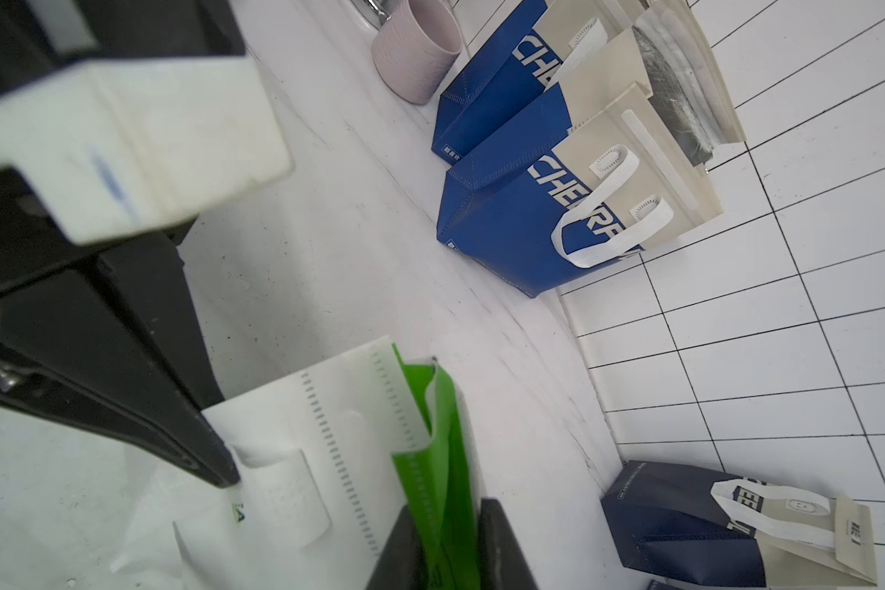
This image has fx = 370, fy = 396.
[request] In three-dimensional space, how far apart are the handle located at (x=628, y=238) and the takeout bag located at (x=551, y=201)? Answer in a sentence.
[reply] The distance separating the handle located at (x=628, y=238) and the takeout bag located at (x=551, y=201) is roughly 100 millimetres.
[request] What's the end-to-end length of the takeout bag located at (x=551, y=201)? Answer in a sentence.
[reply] Based on the photo, the length of the takeout bag located at (x=551, y=201) is estimated at 269 millimetres.
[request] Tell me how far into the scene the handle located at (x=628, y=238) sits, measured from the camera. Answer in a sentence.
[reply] The depth of the handle located at (x=628, y=238) is 418 millimetres.
